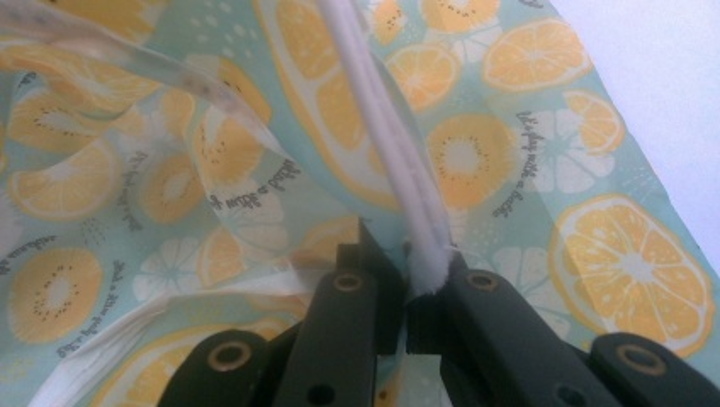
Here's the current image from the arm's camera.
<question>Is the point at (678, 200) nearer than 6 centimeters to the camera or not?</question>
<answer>No</answer>
